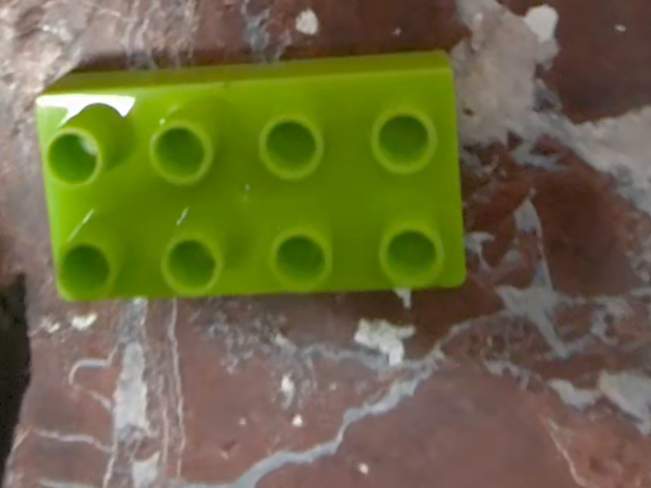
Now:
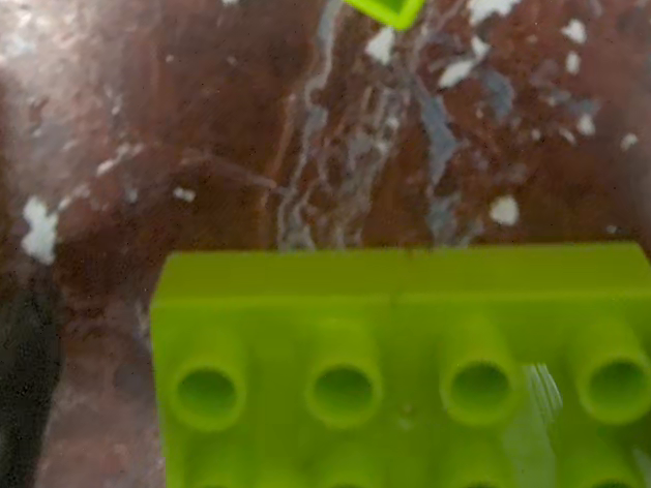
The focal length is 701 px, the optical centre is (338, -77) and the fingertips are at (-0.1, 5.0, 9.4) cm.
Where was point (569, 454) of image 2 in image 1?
[372, 208]
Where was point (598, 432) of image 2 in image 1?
[392, 183]
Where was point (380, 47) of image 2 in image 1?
out of view
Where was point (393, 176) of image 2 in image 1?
out of view
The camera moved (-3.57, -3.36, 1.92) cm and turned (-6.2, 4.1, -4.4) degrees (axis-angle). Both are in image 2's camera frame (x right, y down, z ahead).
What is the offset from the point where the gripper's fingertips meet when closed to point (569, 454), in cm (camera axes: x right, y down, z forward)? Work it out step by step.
Match in image 1: (372, 208)
Lens distortion: small
Corrected for the turn = (372, 208) rotated by (6.2, -4.1, 4.4) degrees = (303, 123)
Disparity in y = 123 - 454 = -331 px
Pixels from centre = 123 - (-77) = 200 px
Depth = (focal length * move down - pixels from centre * move ahead) / disparity = (701 * (-3.36) - 200 * 1.92) / (-331) = (-2355.36 - 384) / (-331) = -2739.36 / (-331) = 8.3 cm
Right of the camera: about 2.7 cm
Down from the camera: about 5.9 cm
Offset = (right, down, depth) - fingertips = (2.7, 5.9, 8.3) - (-0.1, 5.0, 9.4) = (2.8, 0.9, -1.1) cm
Between the fingers? maybe
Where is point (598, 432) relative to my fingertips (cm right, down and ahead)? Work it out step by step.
Match in image 1: (392, 183)
Lens distortion: small
Corrected for the turn = (392, 183) rotated by (6.2, -4.1, 4.4) degrees = (324, 101)
Disparity in y = 101 - 432 = -331 px
Pixels from centre = 101 - (-77) = 178 px
Depth = (focal length * move down - pixels from centre * move ahead) / disparity = (701 * (-3.36) - 178 * 1.92) / (-331) = (-2355.36 - 341.76) / (-331) = -2697.12 / (-331) = 8.1 cm
Right of the camera: about 3.0 cm
Down from the camera: about 5.6 cm
Offset = (right, down, depth) - fingertips = (3.0, 5.6, 8.1) - (-0.1, 5.0, 9.4) = (3.1, 0.6, -1.3) cm
Between the fingers? maybe
